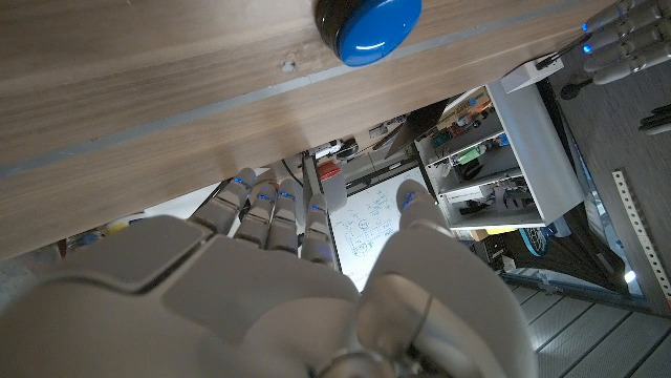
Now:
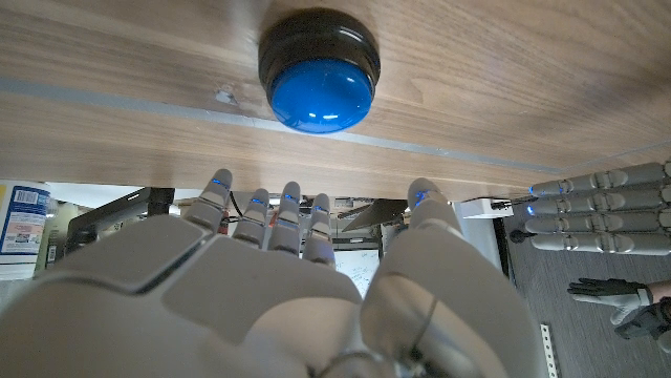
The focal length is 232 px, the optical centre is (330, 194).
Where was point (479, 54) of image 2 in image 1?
out of view
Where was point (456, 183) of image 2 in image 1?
[492, 58]
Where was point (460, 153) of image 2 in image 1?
[499, 22]
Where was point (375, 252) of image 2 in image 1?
[417, 170]
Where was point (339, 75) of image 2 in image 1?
out of view
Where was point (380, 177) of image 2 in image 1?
[417, 86]
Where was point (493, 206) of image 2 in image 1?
[538, 66]
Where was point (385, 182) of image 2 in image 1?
[422, 88]
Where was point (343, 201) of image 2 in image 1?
[377, 129]
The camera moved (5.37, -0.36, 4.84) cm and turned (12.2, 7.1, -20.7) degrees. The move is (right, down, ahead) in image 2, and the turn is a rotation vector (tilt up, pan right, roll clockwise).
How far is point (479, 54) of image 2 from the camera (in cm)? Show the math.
Same point in image 1: out of view, so can't triangulate
Depth by eye ≈ 16.8 cm
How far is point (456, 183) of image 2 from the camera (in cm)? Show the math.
Same point in image 1: (492, 58)
Lens distortion: small, but non-square pixels can throw off triangulation
Depth by eye ≈ 50.0 cm
